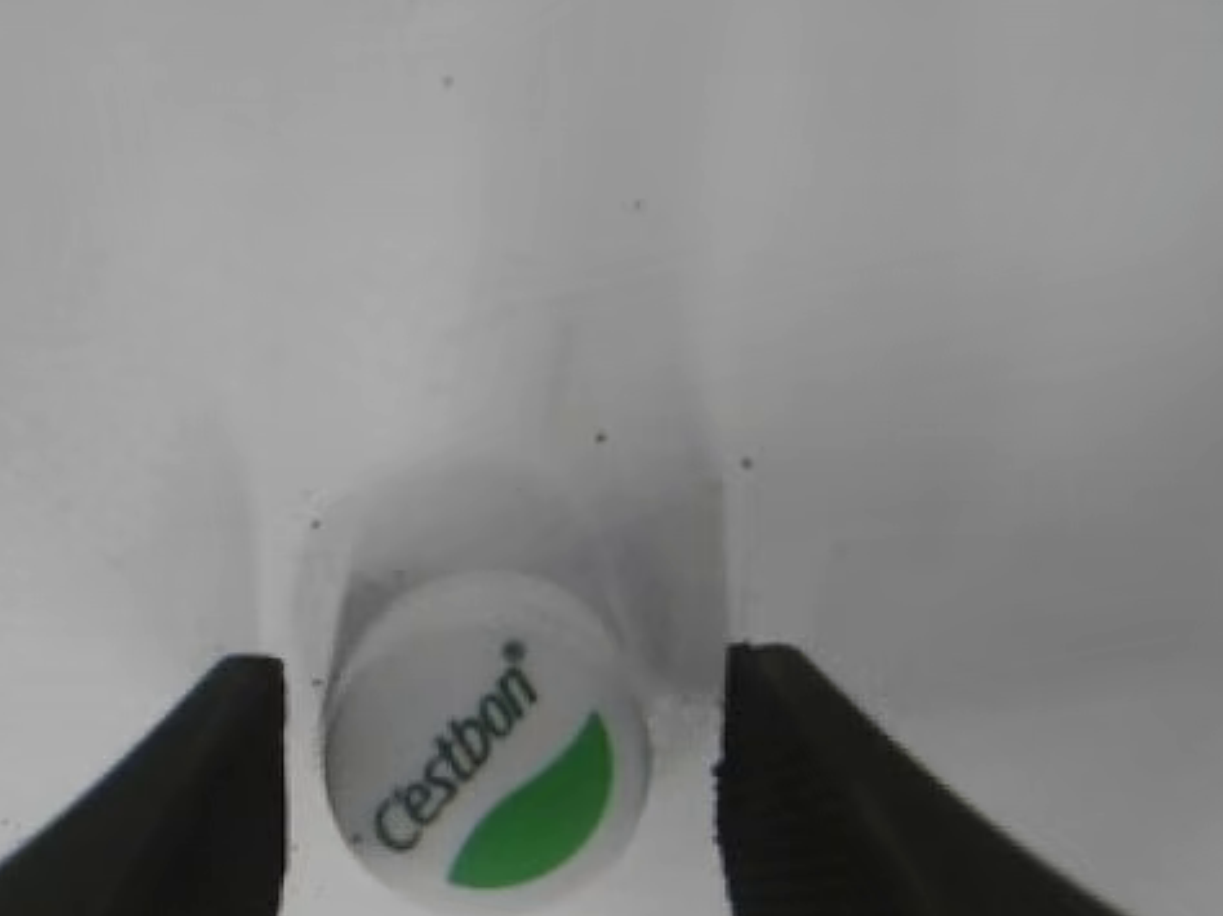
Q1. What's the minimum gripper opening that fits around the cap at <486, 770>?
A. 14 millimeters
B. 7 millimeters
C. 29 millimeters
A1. C

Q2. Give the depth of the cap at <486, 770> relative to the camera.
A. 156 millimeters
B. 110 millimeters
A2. B

